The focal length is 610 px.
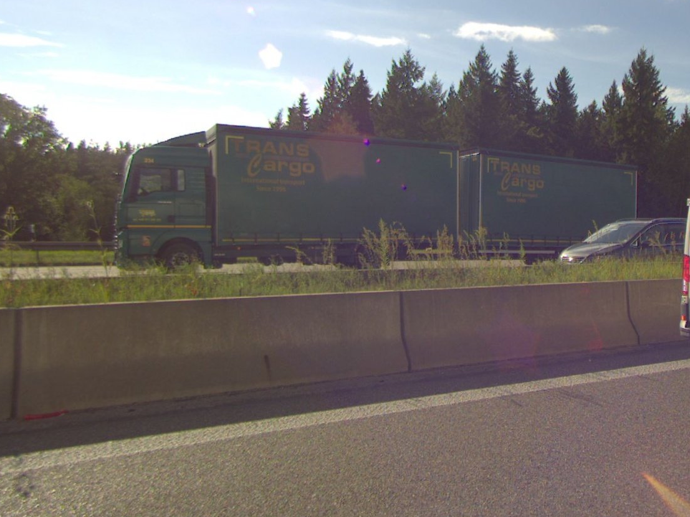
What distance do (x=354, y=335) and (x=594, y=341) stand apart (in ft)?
10.8

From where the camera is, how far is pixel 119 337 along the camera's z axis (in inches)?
229

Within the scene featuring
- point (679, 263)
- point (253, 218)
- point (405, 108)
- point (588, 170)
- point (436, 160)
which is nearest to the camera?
point (679, 263)

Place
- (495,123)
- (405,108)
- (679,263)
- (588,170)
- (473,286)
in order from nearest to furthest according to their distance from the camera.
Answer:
1. (679,263)
2. (473,286)
3. (588,170)
4. (405,108)
5. (495,123)

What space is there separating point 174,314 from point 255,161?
1235cm

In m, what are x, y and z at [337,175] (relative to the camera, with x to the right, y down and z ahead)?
(-0.18, -2.40, 18.61)

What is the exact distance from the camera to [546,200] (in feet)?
71.3

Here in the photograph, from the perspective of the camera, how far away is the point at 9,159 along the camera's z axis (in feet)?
196

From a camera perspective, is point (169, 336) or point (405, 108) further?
point (405, 108)

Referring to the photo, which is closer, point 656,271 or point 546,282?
point 656,271

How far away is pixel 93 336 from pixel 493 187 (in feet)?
59.5

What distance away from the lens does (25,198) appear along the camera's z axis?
60552 mm

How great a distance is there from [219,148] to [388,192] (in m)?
5.20

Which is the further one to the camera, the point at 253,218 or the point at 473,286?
the point at 253,218

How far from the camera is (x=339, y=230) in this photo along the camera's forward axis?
18.8 meters

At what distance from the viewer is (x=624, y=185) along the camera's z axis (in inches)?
916

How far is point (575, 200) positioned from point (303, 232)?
420 inches

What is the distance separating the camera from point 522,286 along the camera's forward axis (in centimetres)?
738

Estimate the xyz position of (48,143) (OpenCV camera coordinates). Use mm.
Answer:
(-26559, -10155, 60701)

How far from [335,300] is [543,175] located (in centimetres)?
1711

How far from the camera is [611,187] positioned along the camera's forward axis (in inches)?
904

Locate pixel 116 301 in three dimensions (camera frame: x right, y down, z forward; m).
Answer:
(-1.98, 0.36, 5.86)

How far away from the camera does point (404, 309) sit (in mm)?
6848
